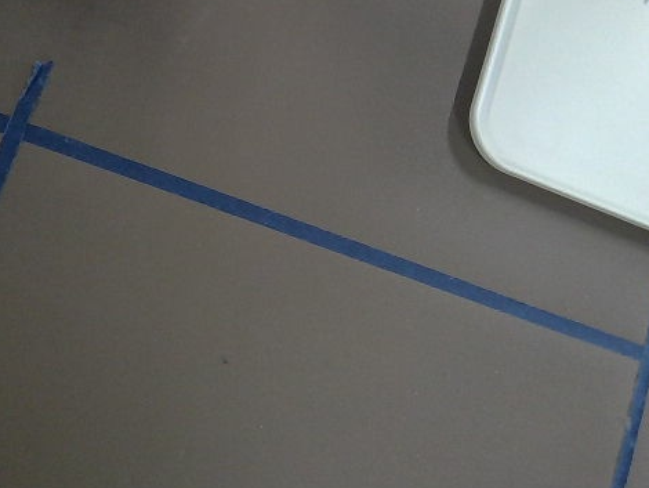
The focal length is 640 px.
From point 405,397, how far is point 524,147 in centimeters?
Answer: In the real scene, point 405,397 and point 524,147 are separated by 16.8 centimeters, point to point.
What is the distance between point 152,274 and point 173,368, measured point to point in centimeters?
Answer: The direct distance between point 152,274 and point 173,368 works out to 5.2 centimeters.
I'd like to know the distance between point 229,170 and point 495,10. Answer in centimeters.
Answer: distance from point 229,170 to point 495,10 is roughly 19.8 centimeters
Could you check if point 495,10 is closer to the camera than 20 centimeters?
Answer: no
